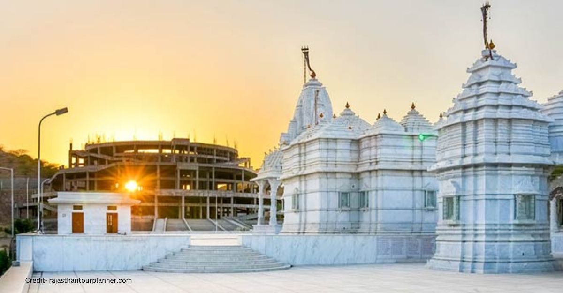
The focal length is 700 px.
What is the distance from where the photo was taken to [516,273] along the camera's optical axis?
75.7 feet

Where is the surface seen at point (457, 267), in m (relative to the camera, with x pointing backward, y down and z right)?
(-24.06, 4.17, 6.03)

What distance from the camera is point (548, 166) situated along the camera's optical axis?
2444cm

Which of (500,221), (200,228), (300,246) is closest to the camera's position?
(500,221)

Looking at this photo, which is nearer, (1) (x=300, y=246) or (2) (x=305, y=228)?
(1) (x=300, y=246)

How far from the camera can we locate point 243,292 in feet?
60.8

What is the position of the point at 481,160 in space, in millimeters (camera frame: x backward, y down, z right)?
(-23672, 460, 6744)

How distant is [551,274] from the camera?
22625 mm

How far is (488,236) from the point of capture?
23469 millimetres

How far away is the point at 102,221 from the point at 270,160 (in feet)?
46.9

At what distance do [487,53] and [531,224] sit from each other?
6209 mm

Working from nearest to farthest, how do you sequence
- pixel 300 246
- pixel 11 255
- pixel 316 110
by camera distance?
1. pixel 300 246
2. pixel 11 255
3. pixel 316 110

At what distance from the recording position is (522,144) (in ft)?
79.0

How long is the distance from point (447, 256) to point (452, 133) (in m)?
4.39

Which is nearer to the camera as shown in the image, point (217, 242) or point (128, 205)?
point (217, 242)

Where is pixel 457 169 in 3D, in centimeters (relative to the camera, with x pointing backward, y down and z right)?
(-2461, 81, 619)

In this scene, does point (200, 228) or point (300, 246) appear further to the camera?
point (200, 228)

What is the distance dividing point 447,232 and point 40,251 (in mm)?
14686

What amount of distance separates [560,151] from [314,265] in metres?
10.3

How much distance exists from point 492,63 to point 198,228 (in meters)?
53.9

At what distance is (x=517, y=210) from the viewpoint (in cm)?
2373

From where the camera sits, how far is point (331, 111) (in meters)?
51.4

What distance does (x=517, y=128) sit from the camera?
79.3ft
